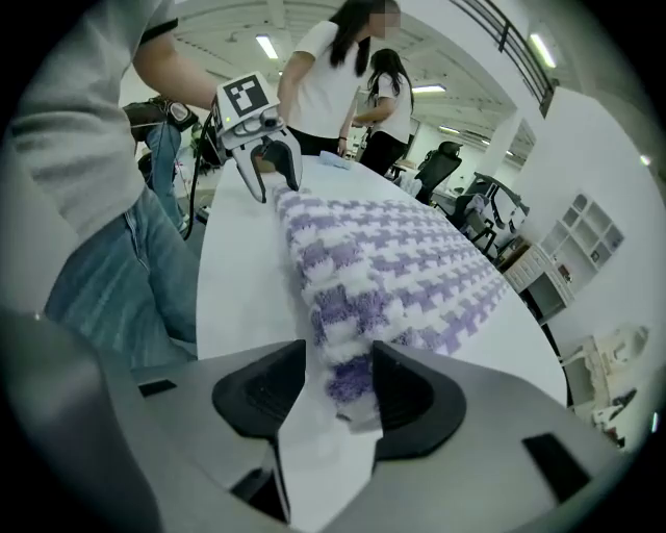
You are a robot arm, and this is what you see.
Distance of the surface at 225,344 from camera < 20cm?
yes
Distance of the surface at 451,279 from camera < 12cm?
no
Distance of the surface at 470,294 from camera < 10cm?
no
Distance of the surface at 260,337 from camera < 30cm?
yes
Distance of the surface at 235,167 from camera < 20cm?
no
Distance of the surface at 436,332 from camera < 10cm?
no
